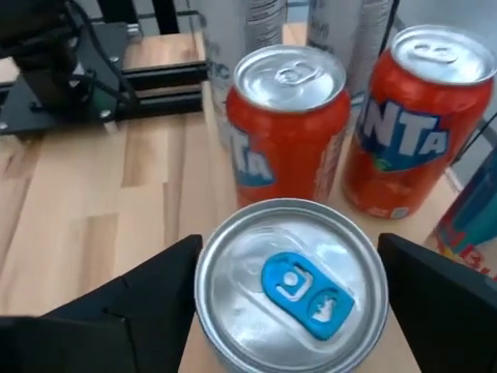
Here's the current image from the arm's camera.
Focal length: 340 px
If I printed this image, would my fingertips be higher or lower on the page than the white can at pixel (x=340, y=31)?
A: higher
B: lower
B
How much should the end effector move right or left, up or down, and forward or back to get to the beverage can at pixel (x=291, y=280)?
left 3 millimetres, then down 0 millimetres, then back 19 millimetres
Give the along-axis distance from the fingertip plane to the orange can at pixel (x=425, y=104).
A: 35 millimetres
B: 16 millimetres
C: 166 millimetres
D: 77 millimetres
D
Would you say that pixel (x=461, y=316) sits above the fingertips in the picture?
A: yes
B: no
B
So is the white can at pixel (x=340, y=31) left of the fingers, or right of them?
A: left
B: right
B
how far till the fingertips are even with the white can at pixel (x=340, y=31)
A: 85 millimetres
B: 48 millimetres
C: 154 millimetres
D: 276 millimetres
C
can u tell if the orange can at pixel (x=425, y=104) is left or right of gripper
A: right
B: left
A
